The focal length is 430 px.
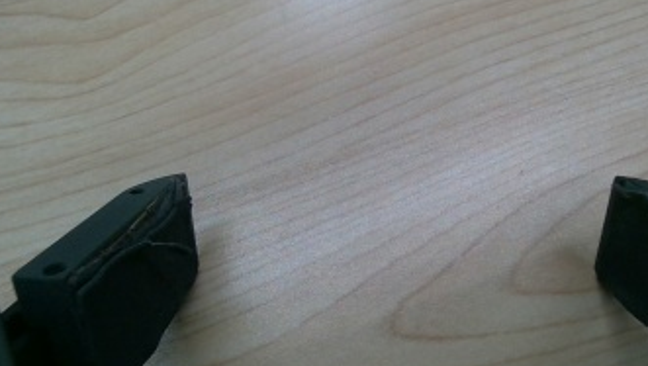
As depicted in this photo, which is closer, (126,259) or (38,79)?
(126,259)

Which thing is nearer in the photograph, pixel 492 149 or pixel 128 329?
pixel 128 329

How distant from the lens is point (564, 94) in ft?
0.367

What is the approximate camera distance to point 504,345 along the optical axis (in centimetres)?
8.7

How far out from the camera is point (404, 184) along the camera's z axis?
0.104 metres

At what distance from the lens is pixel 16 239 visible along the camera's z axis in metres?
0.105

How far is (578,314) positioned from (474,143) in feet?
0.152

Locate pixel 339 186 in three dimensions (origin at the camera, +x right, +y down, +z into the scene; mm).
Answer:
(4, 1, 105)

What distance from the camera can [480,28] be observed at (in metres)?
0.124

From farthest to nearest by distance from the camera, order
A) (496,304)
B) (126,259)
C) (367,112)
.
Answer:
(367,112)
(496,304)
(126,259)

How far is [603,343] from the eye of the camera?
8.6cm

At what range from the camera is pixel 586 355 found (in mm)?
85

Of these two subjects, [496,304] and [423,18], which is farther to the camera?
[423,18]

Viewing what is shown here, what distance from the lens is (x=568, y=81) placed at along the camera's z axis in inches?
4.48

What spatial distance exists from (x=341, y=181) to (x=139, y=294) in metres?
0.052

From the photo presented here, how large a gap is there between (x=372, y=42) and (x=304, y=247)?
2.53 inches

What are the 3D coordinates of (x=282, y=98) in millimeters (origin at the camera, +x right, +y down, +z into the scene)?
(-11, -23, 117)

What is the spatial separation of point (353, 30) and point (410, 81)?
0.081 feet

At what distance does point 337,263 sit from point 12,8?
131 mm

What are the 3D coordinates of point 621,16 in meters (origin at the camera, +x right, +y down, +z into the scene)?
(0.090, -0.051, 0.122)

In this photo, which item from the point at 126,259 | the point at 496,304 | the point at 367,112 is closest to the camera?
the point at 126,259

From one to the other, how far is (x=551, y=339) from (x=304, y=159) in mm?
70

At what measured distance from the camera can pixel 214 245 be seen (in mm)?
101
